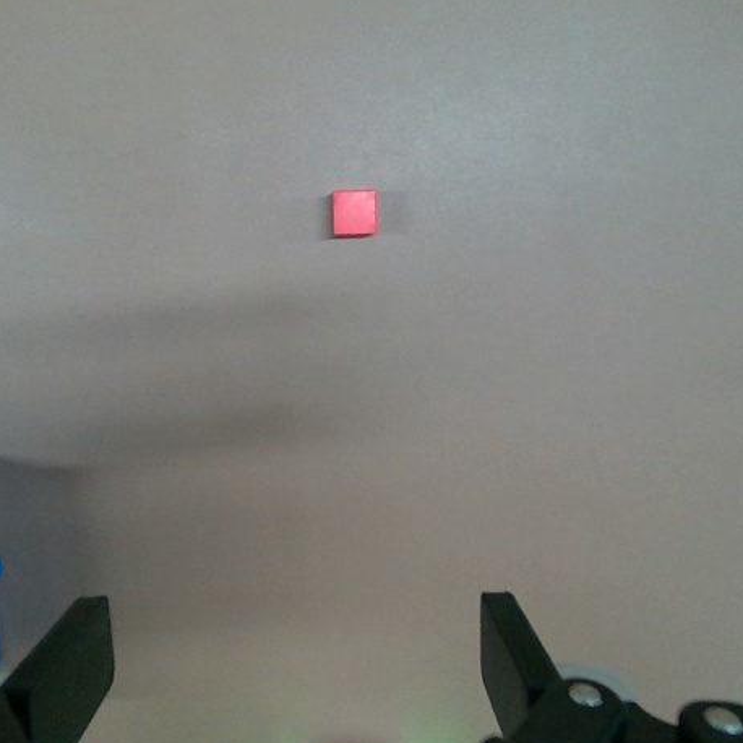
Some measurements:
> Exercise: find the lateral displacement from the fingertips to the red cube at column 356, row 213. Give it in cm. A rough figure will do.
Close to 3 centimetres right.
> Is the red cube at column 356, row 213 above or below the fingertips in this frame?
In the frame, the red cube at column 356, row 213 is above the fingertips.
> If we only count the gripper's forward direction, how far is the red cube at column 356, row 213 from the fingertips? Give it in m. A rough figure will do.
Around 0.36 metres forward.
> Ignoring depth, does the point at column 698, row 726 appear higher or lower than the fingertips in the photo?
The point at column 698, row 726 is lower in the photo.
